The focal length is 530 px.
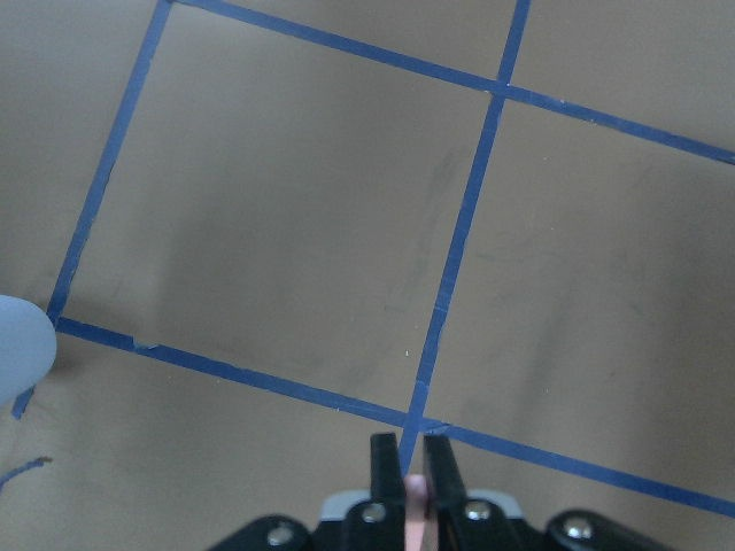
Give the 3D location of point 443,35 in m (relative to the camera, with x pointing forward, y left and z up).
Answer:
(0.376, -0.052, 0.170)

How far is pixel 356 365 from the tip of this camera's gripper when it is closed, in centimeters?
19.1

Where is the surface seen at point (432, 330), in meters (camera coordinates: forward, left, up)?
(0.355, -0.042, -0.036)

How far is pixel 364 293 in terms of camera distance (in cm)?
35.5

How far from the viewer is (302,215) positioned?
0.36 metres

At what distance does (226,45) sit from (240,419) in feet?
0.83

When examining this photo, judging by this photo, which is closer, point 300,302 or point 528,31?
point 300,302

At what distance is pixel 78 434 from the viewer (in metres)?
0.34

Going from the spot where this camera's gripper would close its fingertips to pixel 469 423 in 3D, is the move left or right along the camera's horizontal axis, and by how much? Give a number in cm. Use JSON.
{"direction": "right", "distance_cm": 5.3}

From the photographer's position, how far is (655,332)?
36.2 cm

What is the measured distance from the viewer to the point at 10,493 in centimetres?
33.2

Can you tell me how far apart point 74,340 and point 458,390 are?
251 millimetres

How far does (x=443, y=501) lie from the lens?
0.396 feet

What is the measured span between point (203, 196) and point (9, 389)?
15.8 centimetres

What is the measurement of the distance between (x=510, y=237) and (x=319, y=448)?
189 millimetres

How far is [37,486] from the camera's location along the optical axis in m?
0.33

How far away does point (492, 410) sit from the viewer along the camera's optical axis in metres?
0.35

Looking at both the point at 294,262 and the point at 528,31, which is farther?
the point at 528,31

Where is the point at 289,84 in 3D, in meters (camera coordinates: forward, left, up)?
(0.367, 0.055, 0.132)

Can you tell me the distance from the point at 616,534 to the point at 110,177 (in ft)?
1.16

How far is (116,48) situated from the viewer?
364 millimetres

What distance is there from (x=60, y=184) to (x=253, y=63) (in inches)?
5.98

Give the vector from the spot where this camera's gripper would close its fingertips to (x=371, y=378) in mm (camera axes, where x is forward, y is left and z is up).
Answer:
(190, 11, -10)

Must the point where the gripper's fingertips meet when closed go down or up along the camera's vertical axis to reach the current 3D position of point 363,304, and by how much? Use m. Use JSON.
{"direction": "up", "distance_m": 0.038}
